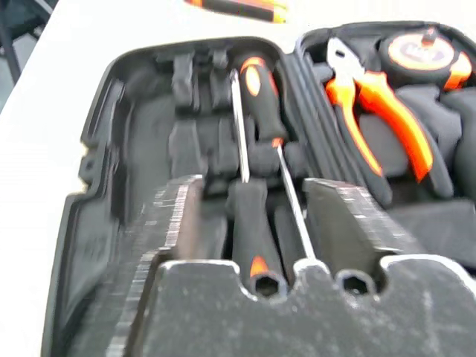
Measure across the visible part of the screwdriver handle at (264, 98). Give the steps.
Real size ~ 2.5 cm
Edge pixels: (244, 103), (278, 96)
Size in pixels = sqrt((278 - 244)**2 + (103 - 96)**2) = 35 px
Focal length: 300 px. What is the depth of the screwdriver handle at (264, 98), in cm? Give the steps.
Distance = focal length * real size / size in pixels = 300 * 2.5 / 35 = 21.4 cm
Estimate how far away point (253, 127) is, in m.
0.197
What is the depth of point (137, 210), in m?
0.179
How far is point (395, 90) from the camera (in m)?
0.218
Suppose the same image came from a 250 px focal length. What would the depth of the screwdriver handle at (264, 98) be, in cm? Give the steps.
Distance = focal length * real size / size in pixels = 250 * 2.5 / 35 = 17.9 cm
